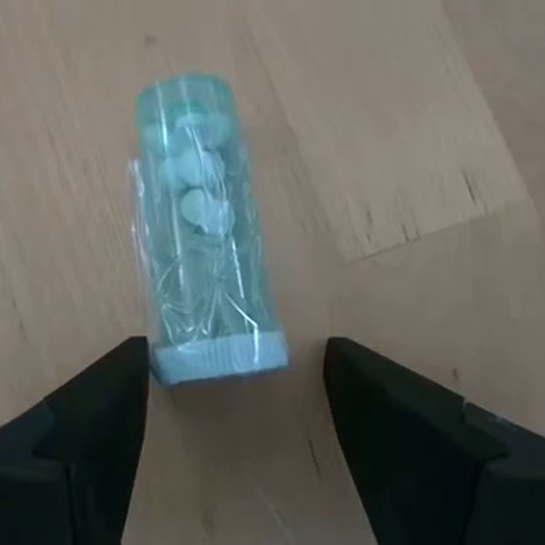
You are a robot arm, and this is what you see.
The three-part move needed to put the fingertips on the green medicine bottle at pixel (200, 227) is zero inches left, one inch up and zero inches forward.
